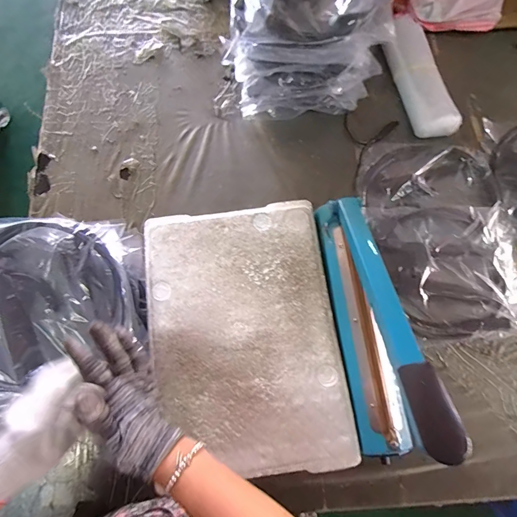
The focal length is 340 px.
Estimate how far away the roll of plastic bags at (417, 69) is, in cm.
68.5
